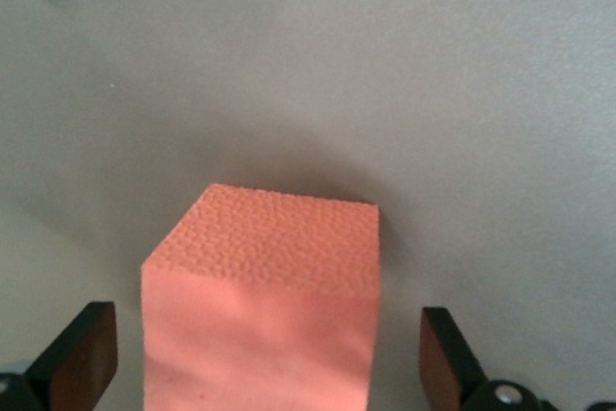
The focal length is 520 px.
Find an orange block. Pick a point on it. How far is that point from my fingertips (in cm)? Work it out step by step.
Where the fingertips would meet: at (269, 333), depth ≈ 16.4 cm
Orange block: at (263, 282), depth ≈ 12.7 cm
Forward = object depth − fingertip depth = 12.7 − 16.4 = -3.7 cm
Right of the fingertips ≈ 0.1 cm
Down from the fingertips ≈ -2.7 cm
Total distance = √(forward² + right² + down²) = √((-3.7)² + 0.1² + (-2.7)²) = 4.6 cm
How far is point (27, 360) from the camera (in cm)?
21.7
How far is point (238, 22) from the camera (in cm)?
16.7
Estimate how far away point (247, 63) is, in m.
0.170
